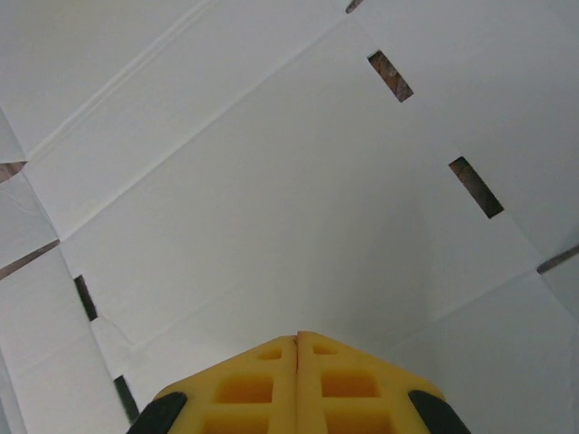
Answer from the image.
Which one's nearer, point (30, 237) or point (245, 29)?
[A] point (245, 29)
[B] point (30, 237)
[A]
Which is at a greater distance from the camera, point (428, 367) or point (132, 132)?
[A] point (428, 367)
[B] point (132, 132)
[B]
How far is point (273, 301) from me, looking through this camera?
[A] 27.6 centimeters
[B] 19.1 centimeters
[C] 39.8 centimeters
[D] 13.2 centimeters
[D]
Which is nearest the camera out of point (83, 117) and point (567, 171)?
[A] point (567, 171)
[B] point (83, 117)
[A]
